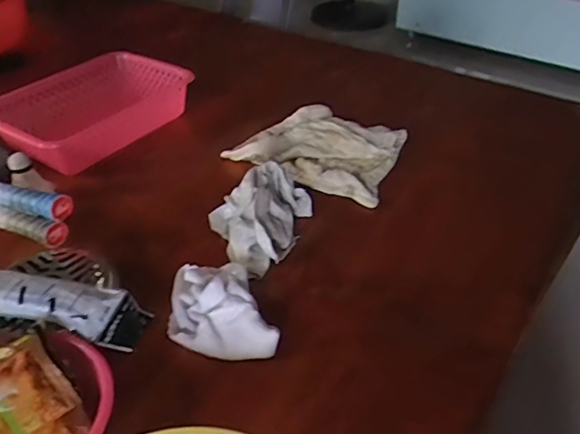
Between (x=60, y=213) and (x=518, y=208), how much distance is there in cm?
82.0

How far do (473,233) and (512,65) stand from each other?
3.860 ft

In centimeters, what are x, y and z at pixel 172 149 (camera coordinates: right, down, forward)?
(-18.7, -10.8, 82.6)

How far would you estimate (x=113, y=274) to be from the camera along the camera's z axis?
574mm

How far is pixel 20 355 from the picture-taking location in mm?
454

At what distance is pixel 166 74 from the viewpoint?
91.8cm

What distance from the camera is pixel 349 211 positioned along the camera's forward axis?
0.72 metres

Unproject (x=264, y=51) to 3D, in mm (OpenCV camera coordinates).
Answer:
(-55, -360, 1124)

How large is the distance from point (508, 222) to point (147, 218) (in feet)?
2.35

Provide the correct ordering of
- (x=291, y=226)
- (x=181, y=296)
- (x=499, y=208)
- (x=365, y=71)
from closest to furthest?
1. (x=181, y=296)
2. (x=291, y=226)
3. (x=365, y=71)
4. (x=499, y=208)

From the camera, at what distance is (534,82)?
2160 mm

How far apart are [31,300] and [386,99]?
61.3 centimetres

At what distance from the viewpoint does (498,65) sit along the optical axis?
6.687 ft

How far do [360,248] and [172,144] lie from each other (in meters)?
0.36

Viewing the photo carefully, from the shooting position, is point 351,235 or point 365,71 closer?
point 351,235

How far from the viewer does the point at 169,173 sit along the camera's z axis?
31.18 inches

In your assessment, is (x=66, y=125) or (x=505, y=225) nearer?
(x=66, y=125)

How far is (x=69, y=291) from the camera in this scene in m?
0.52

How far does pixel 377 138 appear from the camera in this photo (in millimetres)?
818

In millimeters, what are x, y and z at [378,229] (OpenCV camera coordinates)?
(122, 17, 708)

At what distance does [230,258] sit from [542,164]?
0.58 meters

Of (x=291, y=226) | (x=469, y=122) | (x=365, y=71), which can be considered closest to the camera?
(x=291, y=226)

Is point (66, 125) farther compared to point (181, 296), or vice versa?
point (66, 125)
